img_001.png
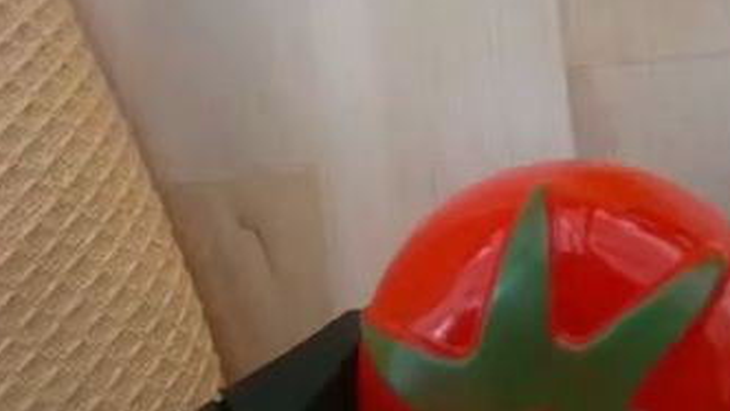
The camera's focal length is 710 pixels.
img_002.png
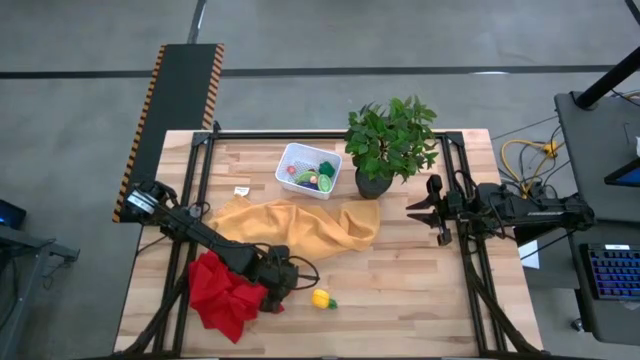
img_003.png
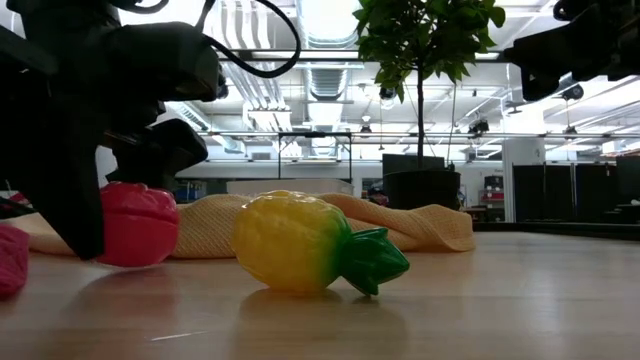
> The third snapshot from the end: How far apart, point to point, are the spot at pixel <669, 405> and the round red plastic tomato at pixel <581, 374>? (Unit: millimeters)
10 mm.
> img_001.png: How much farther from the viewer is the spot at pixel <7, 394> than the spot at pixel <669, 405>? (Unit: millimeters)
44 mm.
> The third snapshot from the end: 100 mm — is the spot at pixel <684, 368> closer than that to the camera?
Yes.
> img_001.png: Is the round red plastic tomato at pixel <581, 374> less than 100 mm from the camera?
Yes.
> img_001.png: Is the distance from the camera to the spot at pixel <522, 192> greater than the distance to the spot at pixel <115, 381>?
No.
